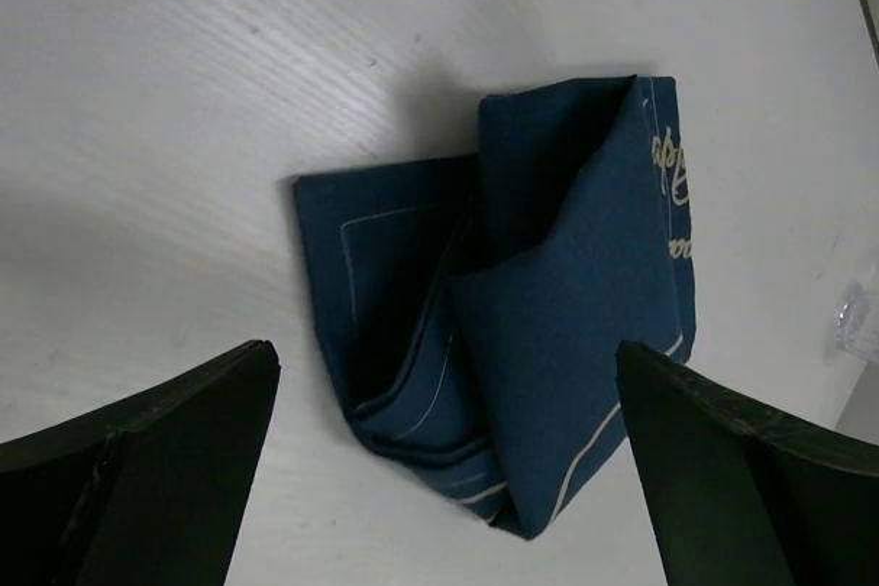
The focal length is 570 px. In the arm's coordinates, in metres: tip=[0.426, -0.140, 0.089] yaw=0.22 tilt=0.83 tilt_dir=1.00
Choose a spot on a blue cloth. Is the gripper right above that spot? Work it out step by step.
Blue cloth: at (481, 282)
Spot straight below the gripper: (328, 282)
Error right in the image ≈ 0.036 m
Error up in the image ≈ 0.004 m
Image right, in the arm's axes = (cos(yaw), sin(yaw)) = (cos(0.22), sin(0.22)) = (0.976, 0.218)
Image up, in the arm's axes = (-sin(yaw), cos(yaw)) = (-0.218, 0.976)
Move = error right * image right + error up * image up = 0.036 * (0.976, 0.218) + 0.004 * (-0.218, 0.976) = (0.034, 0.012) m
Goal = tip + move = (0.426, -0.140) + (0.034, 0.012) = (0.460, -0.128) m
Distance to move = sqrt(0.034^2 + 0.012^2) = 0.036 m
Lined up (within 0.02 m)? 0.036 >= 0.02, so no
